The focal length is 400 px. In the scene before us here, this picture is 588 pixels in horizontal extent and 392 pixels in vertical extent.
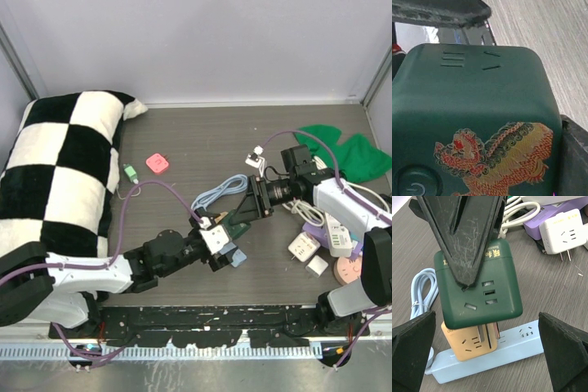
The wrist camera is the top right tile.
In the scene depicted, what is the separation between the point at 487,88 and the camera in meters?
0.12

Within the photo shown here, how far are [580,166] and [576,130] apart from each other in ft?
0.07

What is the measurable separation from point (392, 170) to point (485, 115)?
0.112ft

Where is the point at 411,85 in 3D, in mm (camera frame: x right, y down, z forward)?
(-24, -4, 122)

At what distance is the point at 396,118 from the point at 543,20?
0.851 feet

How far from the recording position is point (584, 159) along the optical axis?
10.1 cm

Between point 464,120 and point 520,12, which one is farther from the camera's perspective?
point 520,12

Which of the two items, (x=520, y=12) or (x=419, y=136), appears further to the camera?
(x=520, y=12)

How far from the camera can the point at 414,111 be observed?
0.11 meters

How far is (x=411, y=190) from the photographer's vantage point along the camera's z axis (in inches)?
4.78

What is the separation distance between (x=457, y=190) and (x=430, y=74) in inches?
1.48

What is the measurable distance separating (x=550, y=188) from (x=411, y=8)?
78mm

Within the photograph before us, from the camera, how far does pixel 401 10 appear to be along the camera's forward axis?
143 mm

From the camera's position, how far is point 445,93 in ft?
0.39

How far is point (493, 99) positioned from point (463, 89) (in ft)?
0.04

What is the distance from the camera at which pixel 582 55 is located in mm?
315

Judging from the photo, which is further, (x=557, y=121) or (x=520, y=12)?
(x=520, y=12)

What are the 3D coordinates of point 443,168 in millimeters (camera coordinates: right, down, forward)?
(-14, 21, 120)

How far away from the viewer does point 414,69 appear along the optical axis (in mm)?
133

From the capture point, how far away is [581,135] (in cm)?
11.7

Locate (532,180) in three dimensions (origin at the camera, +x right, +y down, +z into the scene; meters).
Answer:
(0.013, 0.025, 0.121)
